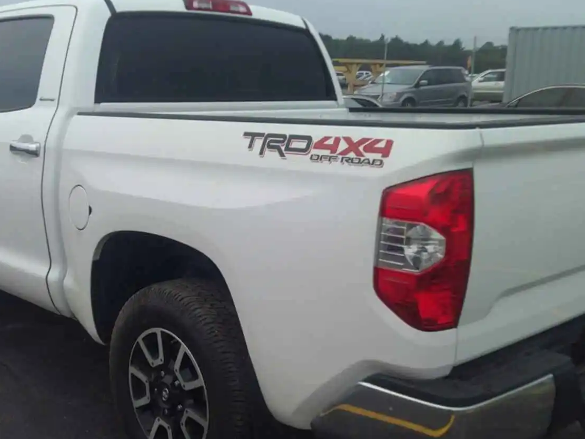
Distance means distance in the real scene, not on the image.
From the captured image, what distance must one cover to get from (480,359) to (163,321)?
1.16m

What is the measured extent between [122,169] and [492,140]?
58.7 inches

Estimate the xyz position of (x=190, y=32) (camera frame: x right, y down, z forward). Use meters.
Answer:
(-0.53, -0.96, 4.05)

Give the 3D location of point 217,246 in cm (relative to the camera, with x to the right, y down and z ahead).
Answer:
(-26, 9, 269)

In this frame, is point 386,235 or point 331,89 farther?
point 331,89

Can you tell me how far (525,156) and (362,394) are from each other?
86 cm

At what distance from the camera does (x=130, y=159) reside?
3.07 metres

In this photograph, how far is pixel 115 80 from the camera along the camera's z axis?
12.1 feet

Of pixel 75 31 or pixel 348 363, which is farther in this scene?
pixel 75 31

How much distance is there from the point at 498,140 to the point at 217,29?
228 cm

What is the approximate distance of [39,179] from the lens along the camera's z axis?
3522 millimetres

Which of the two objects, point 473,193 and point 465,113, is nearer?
point 473,193

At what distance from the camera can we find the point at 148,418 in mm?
3172

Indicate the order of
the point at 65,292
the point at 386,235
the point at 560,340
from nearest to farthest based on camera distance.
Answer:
the point at 386,235 → the point at 560,340 → the point at 65,292

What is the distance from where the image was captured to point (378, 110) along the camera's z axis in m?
4.65

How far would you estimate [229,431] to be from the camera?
274cm

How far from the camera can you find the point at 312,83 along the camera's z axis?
4726 millimetres

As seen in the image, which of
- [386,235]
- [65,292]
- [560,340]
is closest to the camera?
[386,235]

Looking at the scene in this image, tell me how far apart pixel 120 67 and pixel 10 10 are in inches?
36.5

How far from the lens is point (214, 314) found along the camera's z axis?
278 cm

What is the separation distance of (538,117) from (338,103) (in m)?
1.93

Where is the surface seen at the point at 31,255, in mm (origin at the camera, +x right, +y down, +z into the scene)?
(-1261, 175, 3732)

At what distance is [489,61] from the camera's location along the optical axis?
43328 mm
